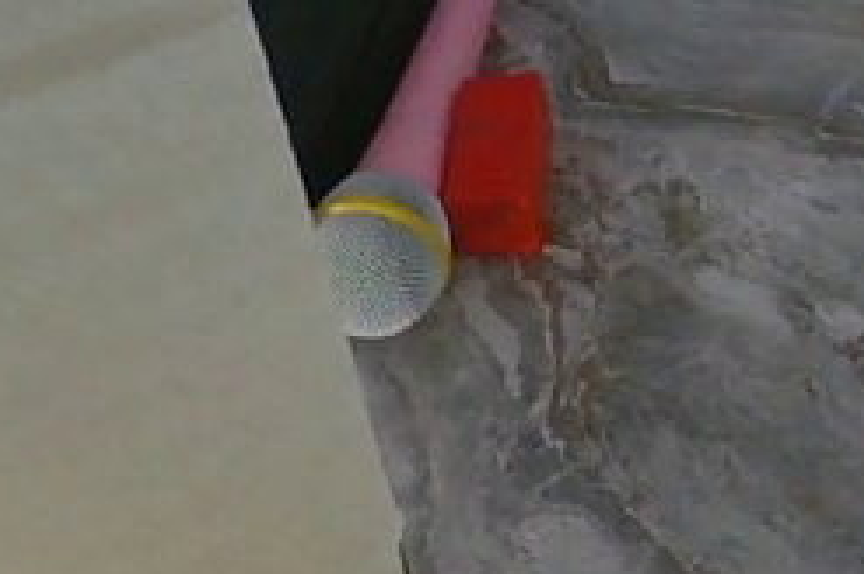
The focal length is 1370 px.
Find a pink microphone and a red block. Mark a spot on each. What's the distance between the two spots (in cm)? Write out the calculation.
Pink microphone: pixel (379, 229), depth: about 44.8 cm
Red block: pixel (505, 124), depth: about 48.1 cm
Gap in the image plane: about 6.2 cm
Depth gap = 48.1 - 44.8 = 3.3 cm
Total distance = sqrt(gap in the image plane^2 + depth gap^2) = sqrt(6.2^2 + 3.3^2) = 7.0 cm
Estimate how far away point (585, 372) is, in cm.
44.7
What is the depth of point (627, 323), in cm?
45.2
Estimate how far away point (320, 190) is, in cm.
47.8
